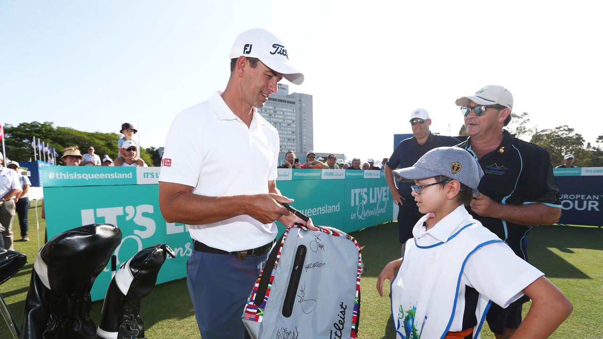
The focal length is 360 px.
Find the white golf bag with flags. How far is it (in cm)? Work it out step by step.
Location: (307, 287)
Edges: (256, 338), (354, 239)
Span in the image = √((354 - 256)² + (338 - 239)²) = 139 px
Physical span ≈ 35.2 cm
Depth = focal length × physical span / span in the image = 360 × 35.2 / 139 = 91.2 cm
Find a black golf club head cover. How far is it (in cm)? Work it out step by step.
Location: (68, 283)
Edges: (41, 337), (96, 223)
Span in the image = √((96 - 41)² + (337 - 223)²) = 127 px
Physical span ≈ 25.2 cm
Depth = focal length × physical span / span in the image = 360 × 25.2 / 127 = 71.4 cm
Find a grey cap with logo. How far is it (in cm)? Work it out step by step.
Location: (444, 167)
Edges: (394, 171), (480, 167)
Span in the image = √((480 - 394)² + (171 - 167)²) = 86 px
Physical span ≈ 24.0 cm
Depth = focal length × physical span / span in the image = 360 × 24.0 / 86 = 100.5 cm
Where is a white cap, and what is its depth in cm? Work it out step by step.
Location: (265, 52)
Edges: (239, 35), (303, 76)
Span in the image = √((303 - 239)² + (76 - 35)²) = 76 px
Physical span ≈ 21.2 cm
Depth = focal length × physical span / span in the image = 360 × 21.2 / 76 = 100.4 cm
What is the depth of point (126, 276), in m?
0.773
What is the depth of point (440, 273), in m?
0.902
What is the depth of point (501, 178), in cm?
128.1
